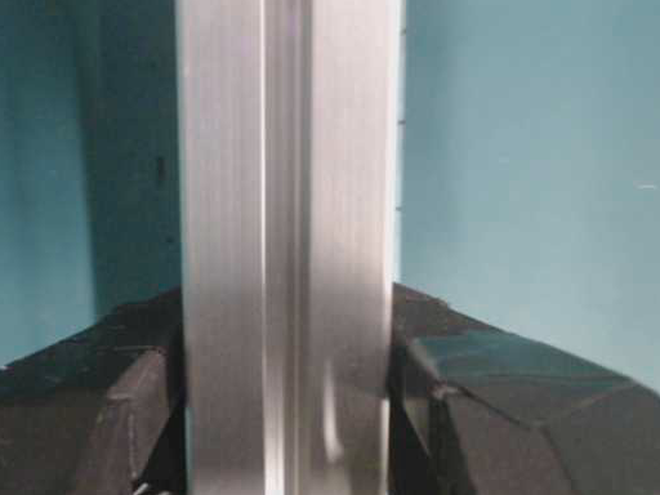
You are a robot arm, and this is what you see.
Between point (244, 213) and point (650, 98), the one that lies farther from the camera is point (650, 98).
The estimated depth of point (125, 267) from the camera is 20 cm.
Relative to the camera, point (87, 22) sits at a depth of 19 cm.
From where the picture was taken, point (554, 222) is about 20 cm away.
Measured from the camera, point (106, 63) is 19 cm away.
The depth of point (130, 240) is 20 cm.
